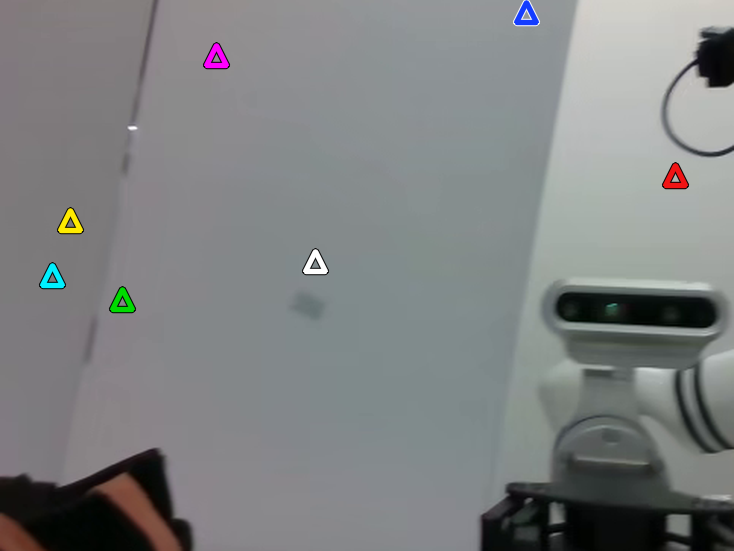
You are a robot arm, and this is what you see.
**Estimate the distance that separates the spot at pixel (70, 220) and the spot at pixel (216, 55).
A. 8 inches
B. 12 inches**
A

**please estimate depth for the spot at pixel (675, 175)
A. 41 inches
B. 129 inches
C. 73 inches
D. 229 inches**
C

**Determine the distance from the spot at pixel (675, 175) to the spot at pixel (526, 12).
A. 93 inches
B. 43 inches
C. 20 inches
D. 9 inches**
B

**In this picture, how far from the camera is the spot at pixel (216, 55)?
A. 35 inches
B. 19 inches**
A

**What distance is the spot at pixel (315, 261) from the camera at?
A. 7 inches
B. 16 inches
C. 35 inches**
C

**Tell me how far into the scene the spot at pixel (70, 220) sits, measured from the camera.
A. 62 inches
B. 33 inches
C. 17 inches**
B

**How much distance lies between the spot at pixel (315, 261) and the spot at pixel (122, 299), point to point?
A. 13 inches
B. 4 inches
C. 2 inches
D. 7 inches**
D

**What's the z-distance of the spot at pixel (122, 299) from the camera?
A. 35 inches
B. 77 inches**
A

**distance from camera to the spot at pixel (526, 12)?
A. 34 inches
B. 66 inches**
A

